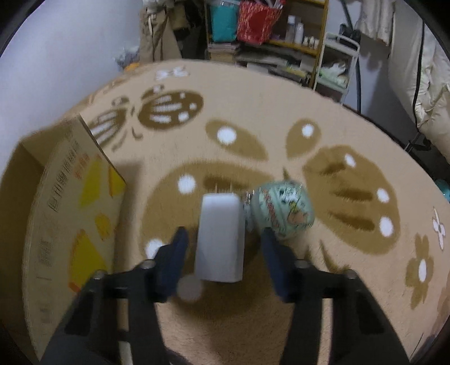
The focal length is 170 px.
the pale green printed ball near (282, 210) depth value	14.4 cm.
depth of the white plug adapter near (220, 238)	11.4 cm.
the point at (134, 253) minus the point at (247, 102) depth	-11.5 cm.
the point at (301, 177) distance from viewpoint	18.8 cm.
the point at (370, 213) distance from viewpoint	15.6 cm.
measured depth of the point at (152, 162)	20.1 cm.
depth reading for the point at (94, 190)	12.2 cm.
